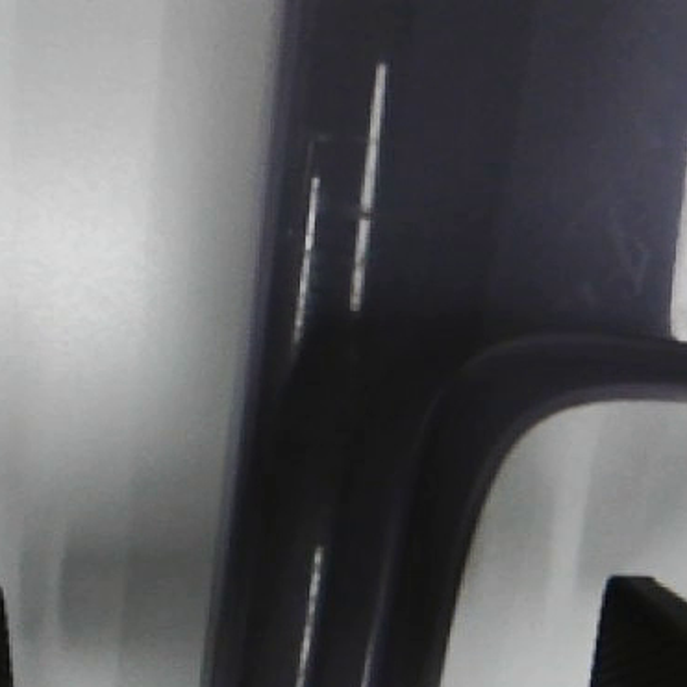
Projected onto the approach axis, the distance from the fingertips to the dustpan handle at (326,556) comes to 0.03 metres.
